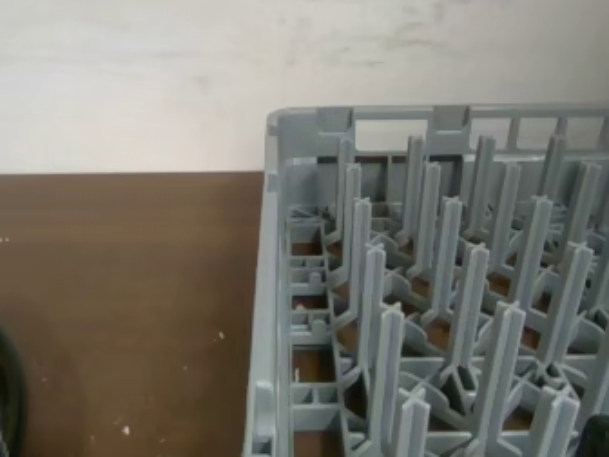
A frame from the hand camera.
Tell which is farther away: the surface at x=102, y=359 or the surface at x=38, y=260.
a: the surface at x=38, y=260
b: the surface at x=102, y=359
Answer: a: the surface at x=38, y=260
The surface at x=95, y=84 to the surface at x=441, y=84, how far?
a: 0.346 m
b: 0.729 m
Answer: a: 0.346 m
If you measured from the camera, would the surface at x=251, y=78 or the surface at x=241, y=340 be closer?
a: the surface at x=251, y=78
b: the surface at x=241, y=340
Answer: b: the surface at x=241, y=340
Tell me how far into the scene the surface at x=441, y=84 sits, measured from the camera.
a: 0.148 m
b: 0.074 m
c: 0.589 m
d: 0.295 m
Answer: c: 0.589 m
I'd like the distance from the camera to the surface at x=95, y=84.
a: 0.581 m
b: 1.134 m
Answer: a: 0.581 m
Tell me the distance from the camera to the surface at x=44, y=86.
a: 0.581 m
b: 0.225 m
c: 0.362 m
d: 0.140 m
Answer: a: 0.581 m
